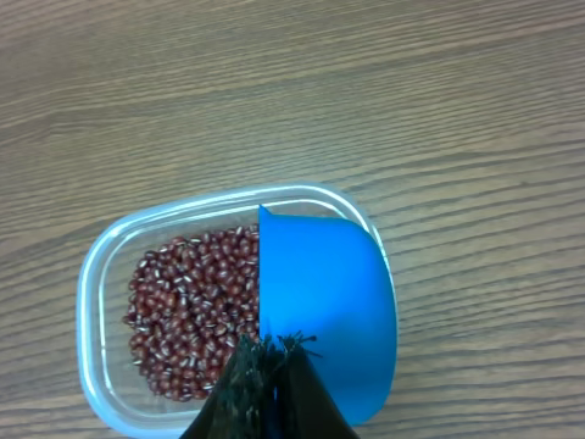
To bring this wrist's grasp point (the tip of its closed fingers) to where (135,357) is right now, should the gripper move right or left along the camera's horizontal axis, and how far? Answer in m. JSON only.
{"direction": "left", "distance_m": 0.085}

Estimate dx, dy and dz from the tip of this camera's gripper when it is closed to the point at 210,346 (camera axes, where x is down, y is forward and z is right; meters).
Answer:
(0.034, 0.115, -0.041)

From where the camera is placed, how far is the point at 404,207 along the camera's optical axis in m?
0.271

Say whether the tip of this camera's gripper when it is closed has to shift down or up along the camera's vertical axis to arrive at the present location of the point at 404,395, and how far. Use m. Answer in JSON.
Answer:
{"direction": "down", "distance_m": 0.073}

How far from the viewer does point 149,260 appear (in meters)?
0.232

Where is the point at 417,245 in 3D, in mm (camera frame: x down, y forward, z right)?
(17, 264, 83)

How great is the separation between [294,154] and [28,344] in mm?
232

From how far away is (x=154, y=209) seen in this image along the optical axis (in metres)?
0.210

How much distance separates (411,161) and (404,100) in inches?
1.91

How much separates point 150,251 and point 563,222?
0.262m

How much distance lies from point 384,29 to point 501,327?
231 mm

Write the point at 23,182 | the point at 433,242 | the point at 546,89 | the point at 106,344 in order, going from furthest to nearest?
the point at 23,182 > the point at 546,89 > the point at 433,242 > the point at 106,344

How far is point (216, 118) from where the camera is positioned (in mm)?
303

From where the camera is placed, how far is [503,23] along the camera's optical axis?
0.301 m

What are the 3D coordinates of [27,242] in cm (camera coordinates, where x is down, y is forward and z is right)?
(1.7, 29.1, -20.1)

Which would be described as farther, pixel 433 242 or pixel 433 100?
pixel 433 100

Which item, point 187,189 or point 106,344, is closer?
point 106,344

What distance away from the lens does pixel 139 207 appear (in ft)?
0.952

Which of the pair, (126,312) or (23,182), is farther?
(23,182)

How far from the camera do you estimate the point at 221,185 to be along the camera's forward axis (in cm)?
28.9

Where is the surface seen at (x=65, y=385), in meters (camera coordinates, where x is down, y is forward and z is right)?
(0.113, 0.261, -0.154)

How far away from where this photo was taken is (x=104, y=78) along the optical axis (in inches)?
12.73

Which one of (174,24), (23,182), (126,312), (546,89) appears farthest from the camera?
(174,24)

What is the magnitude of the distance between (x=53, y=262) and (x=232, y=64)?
20.5cm

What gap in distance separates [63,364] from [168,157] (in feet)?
0.533

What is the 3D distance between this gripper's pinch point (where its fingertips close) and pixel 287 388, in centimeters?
2.5

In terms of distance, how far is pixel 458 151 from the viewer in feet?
0.912
